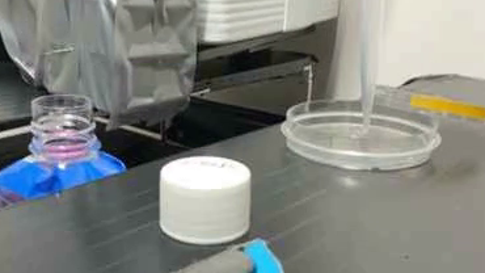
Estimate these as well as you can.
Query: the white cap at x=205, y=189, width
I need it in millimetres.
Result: About 37 millimetres.
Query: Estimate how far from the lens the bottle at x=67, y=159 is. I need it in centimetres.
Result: About 31.4 centimetres.
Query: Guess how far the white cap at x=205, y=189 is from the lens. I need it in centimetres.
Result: About 22.9 centimetres.
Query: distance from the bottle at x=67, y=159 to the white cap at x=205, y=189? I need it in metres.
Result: About 0.114 metres.
